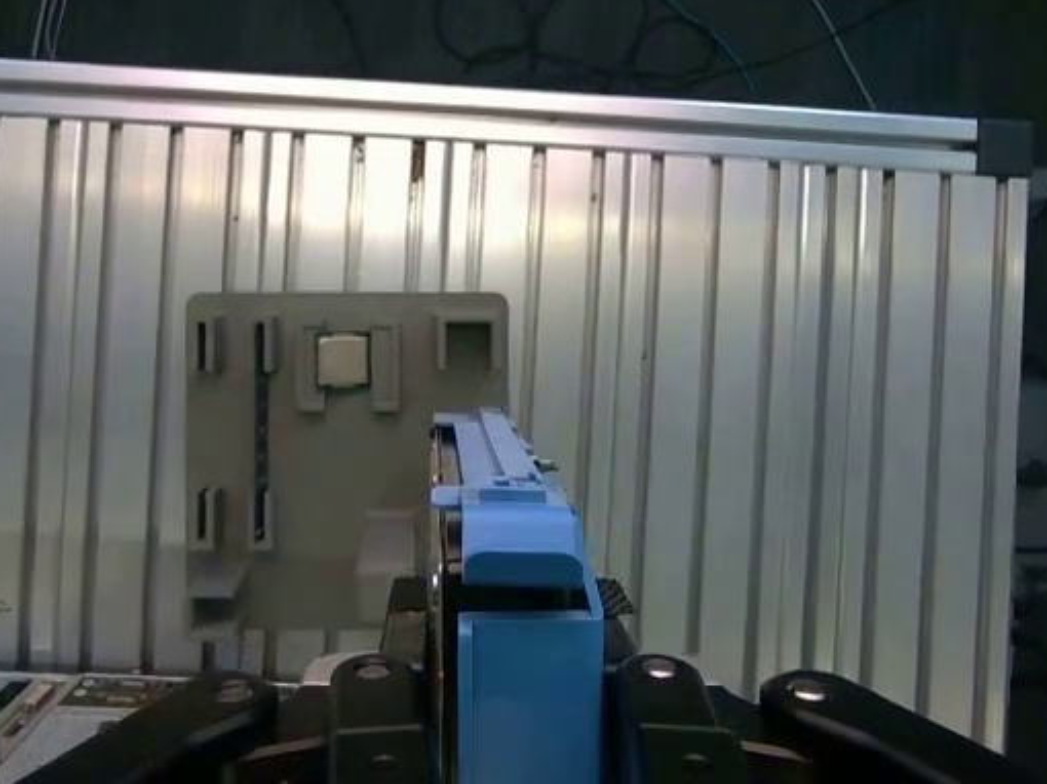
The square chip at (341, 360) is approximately 32 millimeters in width.
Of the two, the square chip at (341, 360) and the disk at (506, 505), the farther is the square chip.
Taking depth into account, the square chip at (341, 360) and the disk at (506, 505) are 391 millimeters apart.
